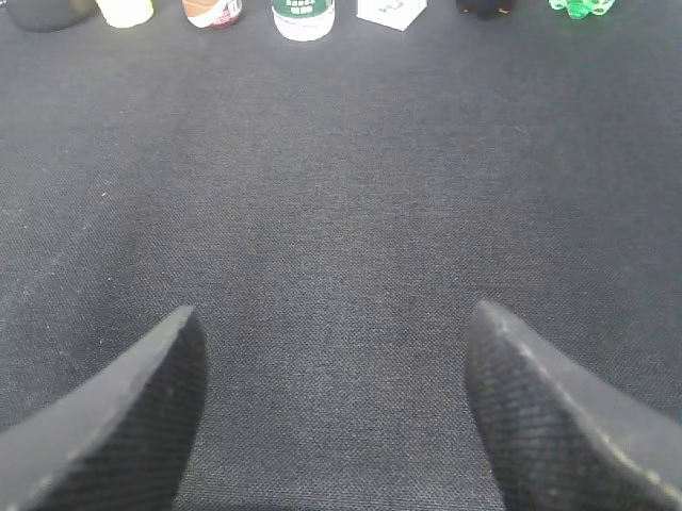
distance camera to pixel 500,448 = 10.0 centimeters.
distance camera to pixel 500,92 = 42.5 centimeters.
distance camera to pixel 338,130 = 41.0 centimeters.
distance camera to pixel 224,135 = 41.5 centimeters.
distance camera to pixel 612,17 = 47.9 centimeters.
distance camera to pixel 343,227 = 35.2 centimeters.
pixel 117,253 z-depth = 34.7 centimeters.
